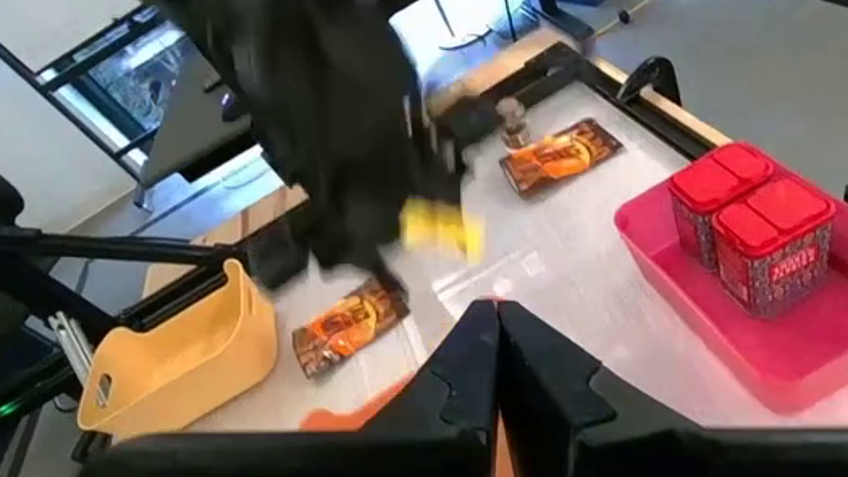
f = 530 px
Query: I'm curious, is the red spice box near <772, 230> wider than 200 millimeters? Reply YES or NO.
Result: NO.
Query: With the pink bin near <798, 353> as the fixed target, is the red spice box near <772, 230> moved down or up in the image?
Result: down
